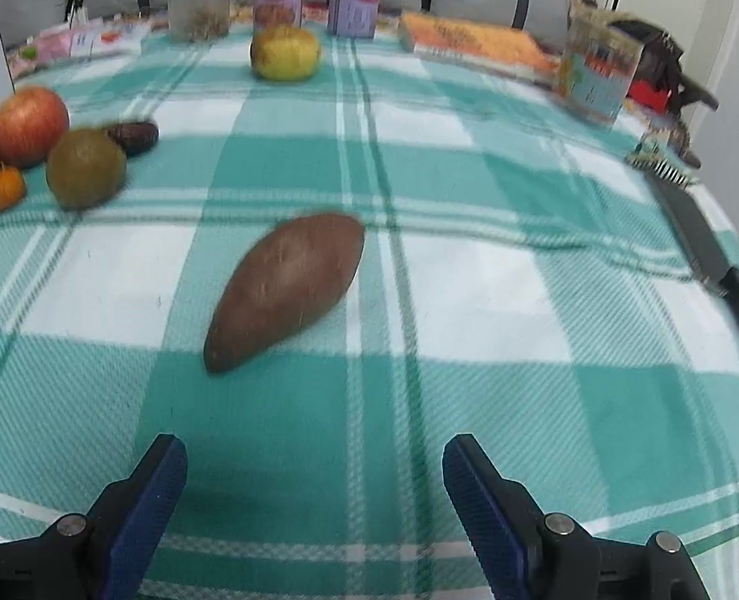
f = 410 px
1. If you measured from the camera, would the dark small fruit at (135, 137) or pixel (306, 520) be closer? Reply in plain English.
The closer one is pixel (306, 520).
2. If you measured from the camera, would the sweet potato at (284, 289) or the book at (474, 43) be closer? Reply in plain English.
The closer one is the sweet potato.
3. If you measured from the camera, would pixel (439, 352) or pixel (331, 573) be closer? Reply in plain English.
The closer one is pixel (331, 573).
4. If you measured from the camera, would pixel (515, 321) or pixel (288, 35) be closer? Reply in plain English.
The closer one is pixel (515, 321).
5. If you measured from the camera, would pixel (126, 454) or pixel (150, 305) be closer? Reply in plain English.
The closer one is pixel (126, 454).
6. Please determine how far apart the sweet potato at (284, 289) and the book at (474, 43) are. Reply in plain English.
19.9 inches
